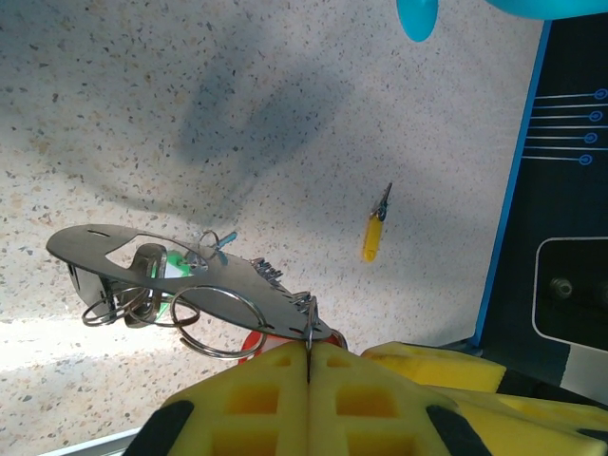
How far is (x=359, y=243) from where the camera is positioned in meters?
0.364

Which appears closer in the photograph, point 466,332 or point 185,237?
point 185,237

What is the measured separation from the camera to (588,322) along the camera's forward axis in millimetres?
142

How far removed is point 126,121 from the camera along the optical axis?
0.199 meters

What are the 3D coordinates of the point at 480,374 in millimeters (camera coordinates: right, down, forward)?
(67, 56, 139)

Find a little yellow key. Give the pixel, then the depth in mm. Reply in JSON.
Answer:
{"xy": [376, 237], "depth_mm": 377}

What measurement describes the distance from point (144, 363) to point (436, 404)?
214mm

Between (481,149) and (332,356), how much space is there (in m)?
0.529

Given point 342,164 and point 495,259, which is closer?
point 342,164

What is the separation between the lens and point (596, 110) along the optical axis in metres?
0.610

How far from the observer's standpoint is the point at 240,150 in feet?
0.826

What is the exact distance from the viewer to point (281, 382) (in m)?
0.071

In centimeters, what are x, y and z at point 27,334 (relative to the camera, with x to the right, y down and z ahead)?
(-13.9, 5.4, 18.4)

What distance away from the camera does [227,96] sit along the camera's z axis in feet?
0.781

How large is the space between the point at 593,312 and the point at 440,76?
1.132ft

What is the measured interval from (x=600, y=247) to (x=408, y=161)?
26.8cm

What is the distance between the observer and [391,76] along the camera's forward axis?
1.160ft

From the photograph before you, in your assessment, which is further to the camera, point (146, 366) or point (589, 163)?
point (589, 163)
